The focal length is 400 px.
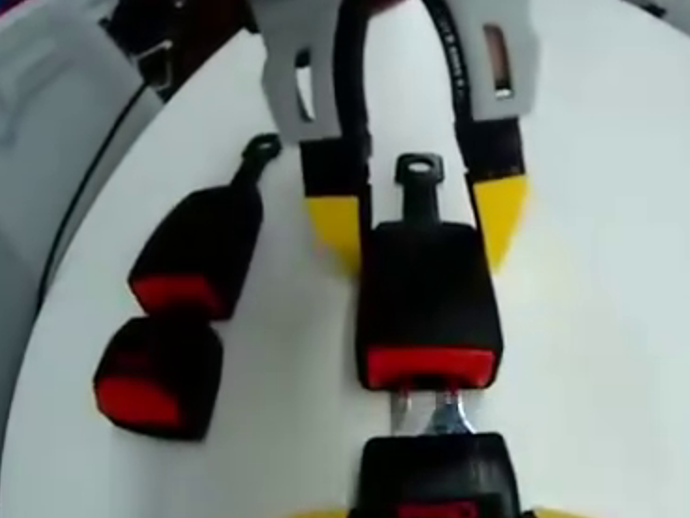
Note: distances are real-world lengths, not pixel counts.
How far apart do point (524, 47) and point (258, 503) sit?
0.18 meters

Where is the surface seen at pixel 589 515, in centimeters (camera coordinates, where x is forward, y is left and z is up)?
(10.1, -8.7, -9.2)

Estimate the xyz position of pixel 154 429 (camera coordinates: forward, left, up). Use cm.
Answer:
(13.1, 7.7, -6.0)

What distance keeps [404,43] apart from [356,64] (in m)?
0.34

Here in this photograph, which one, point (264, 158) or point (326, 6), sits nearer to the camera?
point (326, 6)

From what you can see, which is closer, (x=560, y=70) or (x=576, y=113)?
(x=576, y=113)

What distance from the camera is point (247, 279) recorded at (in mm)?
194

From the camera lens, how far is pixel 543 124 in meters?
0.27

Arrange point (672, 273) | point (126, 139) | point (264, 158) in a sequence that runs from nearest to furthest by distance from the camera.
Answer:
1. point (672, 273)
2. point (264, 158)
3. point (126, 139)

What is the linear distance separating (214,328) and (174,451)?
59 millimetres

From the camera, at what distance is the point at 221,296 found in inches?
6.34

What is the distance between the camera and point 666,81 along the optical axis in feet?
1.28

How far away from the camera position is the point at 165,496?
0.13m

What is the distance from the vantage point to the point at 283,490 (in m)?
0.13

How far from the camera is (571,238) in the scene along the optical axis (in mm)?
191

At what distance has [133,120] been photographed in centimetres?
34.5

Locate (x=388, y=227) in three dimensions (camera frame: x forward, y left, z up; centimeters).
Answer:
(16.9, -1.8, 1.4)

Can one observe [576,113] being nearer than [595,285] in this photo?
No

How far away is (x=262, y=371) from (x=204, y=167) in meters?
0.17

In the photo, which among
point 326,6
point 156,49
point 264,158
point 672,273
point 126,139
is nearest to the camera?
point 326,6

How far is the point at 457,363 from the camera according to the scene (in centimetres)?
12.5

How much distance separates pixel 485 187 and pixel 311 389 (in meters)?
0.10

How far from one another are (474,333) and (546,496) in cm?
6.8
